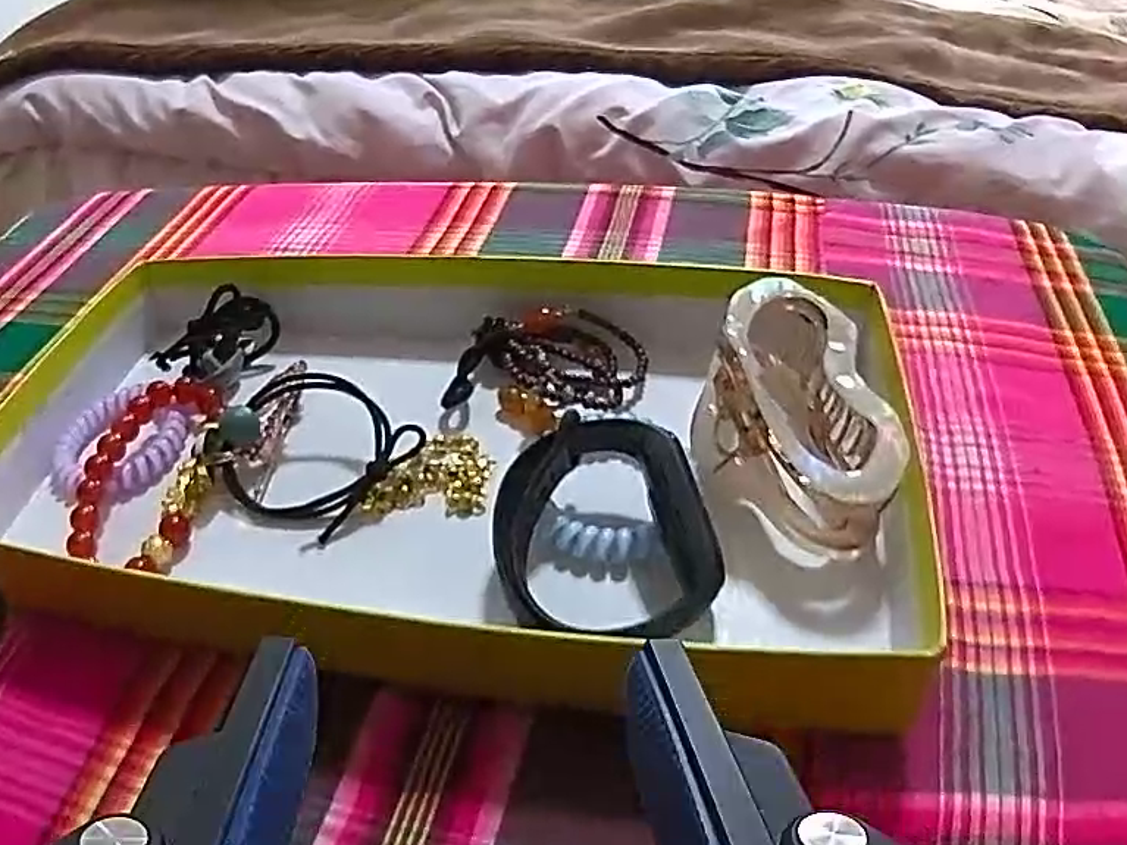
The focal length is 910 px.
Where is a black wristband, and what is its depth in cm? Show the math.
Location: (678, 509)
Edge pixels: (492, 527), (713, 527)
Apparent size = 713 - 492 = 221 px
Actual size ≈ 5.6 cm
Depth = focal length × actual size / apparent size = 910 × 5.6 / 221 = 23.1 cm
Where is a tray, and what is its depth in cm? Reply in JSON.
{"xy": [875, 669], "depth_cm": 17.3}
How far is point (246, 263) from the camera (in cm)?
33.5
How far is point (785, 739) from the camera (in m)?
0.19
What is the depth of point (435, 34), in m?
0.77
